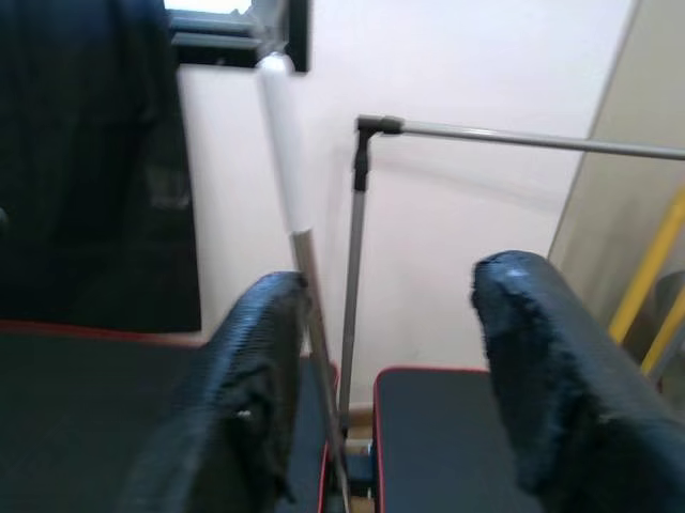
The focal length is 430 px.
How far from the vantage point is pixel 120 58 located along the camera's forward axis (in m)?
0.61

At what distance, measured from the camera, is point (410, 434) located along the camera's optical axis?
0.55 m

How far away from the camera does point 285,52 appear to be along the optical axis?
2.262ft

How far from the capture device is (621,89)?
2.501ft

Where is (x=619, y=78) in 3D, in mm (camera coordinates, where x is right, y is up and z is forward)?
(476, 296, 753)

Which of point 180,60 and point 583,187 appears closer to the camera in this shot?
point 180,60

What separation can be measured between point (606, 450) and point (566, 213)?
886 mm

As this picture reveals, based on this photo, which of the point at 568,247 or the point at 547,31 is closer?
the point at 547,31

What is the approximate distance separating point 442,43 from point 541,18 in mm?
161

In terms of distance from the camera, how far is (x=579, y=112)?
2.503 ft

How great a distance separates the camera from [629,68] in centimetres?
75.1

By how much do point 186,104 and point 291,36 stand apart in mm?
197

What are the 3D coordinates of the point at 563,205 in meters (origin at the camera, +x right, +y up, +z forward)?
(0.424, 0.084, 0.841)

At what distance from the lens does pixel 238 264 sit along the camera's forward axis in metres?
0.82

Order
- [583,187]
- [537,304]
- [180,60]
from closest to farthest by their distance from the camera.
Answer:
1. [537,304]
2. [180,60]
3. [583,187]

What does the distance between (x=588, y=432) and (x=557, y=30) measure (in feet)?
2.61

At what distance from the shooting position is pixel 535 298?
74 millimetres

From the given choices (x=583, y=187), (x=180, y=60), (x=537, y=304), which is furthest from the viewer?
(x=583, y=187)

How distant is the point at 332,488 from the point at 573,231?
694mm

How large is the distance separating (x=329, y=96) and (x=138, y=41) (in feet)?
0.94

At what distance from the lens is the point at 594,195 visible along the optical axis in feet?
2.80

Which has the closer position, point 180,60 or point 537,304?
point 537,304

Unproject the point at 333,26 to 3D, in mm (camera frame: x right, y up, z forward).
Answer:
(-18, 347, 674)
